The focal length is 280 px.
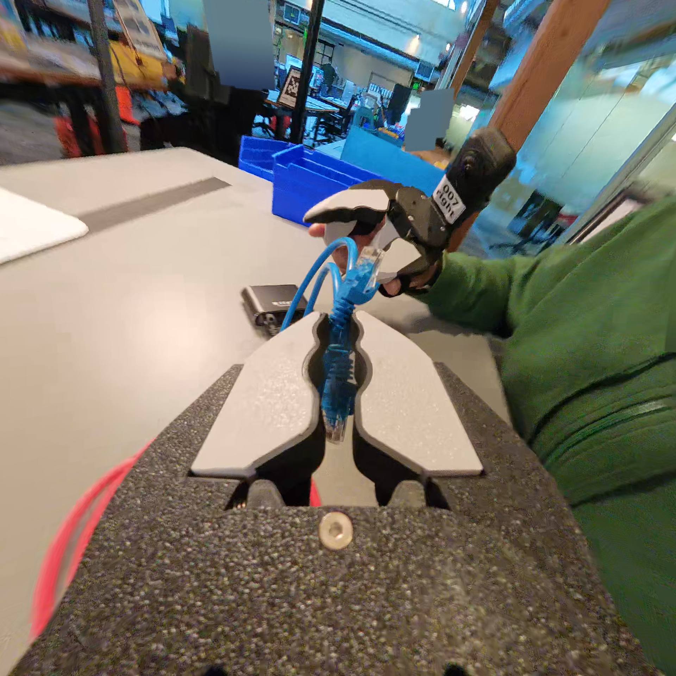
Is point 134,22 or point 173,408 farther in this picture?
point 134,22

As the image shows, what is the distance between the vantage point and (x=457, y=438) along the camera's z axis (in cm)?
7.0

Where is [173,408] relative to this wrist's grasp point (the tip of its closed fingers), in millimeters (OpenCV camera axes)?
(-132, 67, 84)

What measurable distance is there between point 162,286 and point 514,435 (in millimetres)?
365

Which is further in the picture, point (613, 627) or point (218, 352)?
point (218, 352)

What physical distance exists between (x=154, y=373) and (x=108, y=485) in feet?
0.304

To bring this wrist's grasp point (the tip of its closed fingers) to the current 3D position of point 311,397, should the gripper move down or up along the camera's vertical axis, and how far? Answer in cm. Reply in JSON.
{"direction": "down", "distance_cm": 2.7}

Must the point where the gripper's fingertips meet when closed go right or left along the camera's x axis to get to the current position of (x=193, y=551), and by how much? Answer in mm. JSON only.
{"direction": "left", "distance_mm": 24}

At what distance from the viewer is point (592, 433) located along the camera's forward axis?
247mm

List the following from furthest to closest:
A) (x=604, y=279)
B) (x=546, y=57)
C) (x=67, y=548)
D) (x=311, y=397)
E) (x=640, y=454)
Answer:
(x=546, y=57)
(x=604, y=279)
(x=640, y=454)
(x=67, y=548)
(x=311, y=397)

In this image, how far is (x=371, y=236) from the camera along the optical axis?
308 mm

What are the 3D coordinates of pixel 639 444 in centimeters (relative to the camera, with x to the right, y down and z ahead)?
(23.0, 8.1, 21.6)

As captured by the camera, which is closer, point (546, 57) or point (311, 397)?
point (311, 397)

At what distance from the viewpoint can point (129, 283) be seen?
313 millimetres

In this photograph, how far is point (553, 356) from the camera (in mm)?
326

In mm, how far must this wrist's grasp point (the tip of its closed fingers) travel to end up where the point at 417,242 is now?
180

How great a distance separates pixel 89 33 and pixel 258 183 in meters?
4.950

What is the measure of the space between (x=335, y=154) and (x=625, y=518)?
193.1 centimetres

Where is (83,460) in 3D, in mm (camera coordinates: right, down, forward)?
(-166, 80, 184)

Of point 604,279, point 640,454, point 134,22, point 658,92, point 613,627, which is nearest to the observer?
point 613,627

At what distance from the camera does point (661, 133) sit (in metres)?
2.131

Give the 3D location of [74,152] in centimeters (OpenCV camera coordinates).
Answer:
(-192.5, -135.2, 206.9)

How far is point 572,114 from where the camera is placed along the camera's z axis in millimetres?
3370

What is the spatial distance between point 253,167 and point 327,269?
2.253 ft

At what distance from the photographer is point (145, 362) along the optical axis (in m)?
0.250

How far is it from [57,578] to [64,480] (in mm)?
52

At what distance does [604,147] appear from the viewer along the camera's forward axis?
2.810 metres
